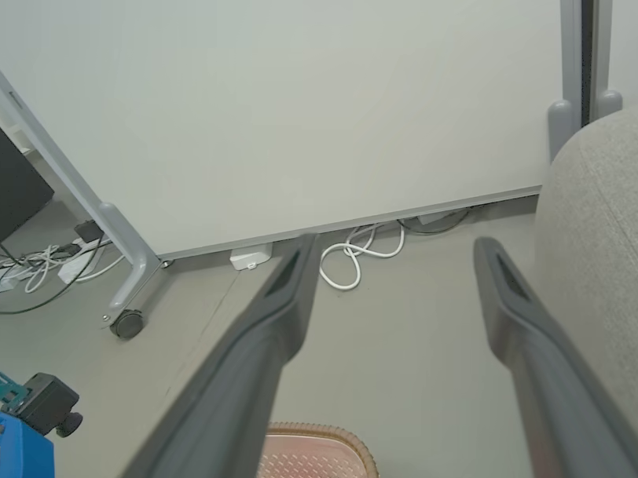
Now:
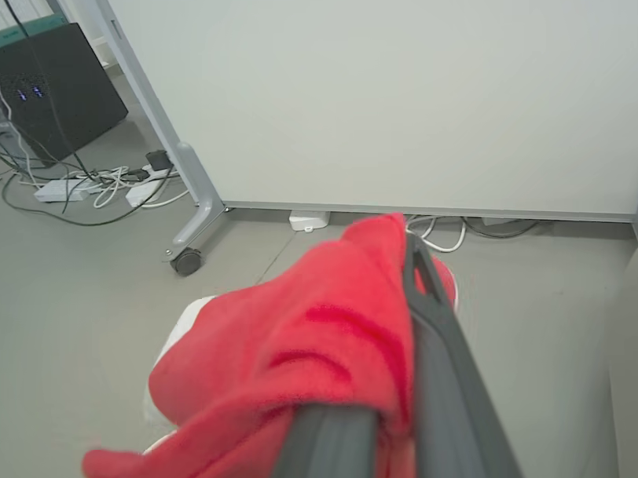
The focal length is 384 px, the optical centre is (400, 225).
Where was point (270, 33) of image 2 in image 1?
[169, 76]
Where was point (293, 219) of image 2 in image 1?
[234, 258]
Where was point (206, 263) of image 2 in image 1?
[149, 322]
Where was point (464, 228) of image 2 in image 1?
[403, 231]
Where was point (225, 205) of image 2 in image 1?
[161, 259]
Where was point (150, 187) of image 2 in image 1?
[83, 259]
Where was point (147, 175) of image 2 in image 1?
[78, 248]
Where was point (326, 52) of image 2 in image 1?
[228, 85]
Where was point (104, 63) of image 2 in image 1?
[24, 150]
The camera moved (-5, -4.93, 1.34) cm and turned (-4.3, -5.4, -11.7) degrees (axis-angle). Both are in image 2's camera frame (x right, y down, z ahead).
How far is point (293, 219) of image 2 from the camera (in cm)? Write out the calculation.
Same point in image 1: (234, 258)
Lens distortion: small
Without the rotation = (234, 258) rotated by (4.3, 5.4, 11.7) degrees = (275, 199)
Shift in y = 199 − 219 = -20 px
Pixels from centre = 199 − 225 = -26 px
Depth = (focal length × move down − pixels from centre × move ahead) ÷ shift = (384 × (-4.93) − (-26) × 1.34) ÷ (-20) = (-1893.12 − (-34.84)) ÷ (-20) = -1858.28 ÷ (-20) = 92.9 cm
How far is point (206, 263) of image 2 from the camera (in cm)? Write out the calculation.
Same point in image 1: (149, 322)
Lens distortion: small
Without the rotation = (149, 322) rotated by (4.3, 5.4, 11.7) degrees = (190, 242)
Shift in y = 242 − 263 = -21 px
Pixels from centre = 242 − 225 = 17 px
Depth = (focal length × move down − pixels from centre × move ahead) ÷ shift = (384 × (-4.93) − 17 × 1.34) ÷ (-21) = (-1893.12 − 22.78) ÷ (-21) = -1915.9 ÷ (-21) = 91.2 cm
